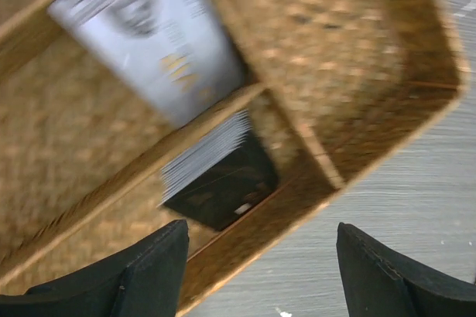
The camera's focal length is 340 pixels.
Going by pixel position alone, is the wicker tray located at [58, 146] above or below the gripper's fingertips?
Above.

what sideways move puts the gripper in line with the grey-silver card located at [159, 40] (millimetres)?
Left by 51 millimetres.

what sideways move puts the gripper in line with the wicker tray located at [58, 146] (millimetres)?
Left by 133 millimetres.

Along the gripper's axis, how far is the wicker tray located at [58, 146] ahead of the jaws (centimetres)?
About 7.8 centimetres.

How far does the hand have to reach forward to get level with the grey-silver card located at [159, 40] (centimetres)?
About 8.2 centimetres.

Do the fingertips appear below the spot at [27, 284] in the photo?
No.

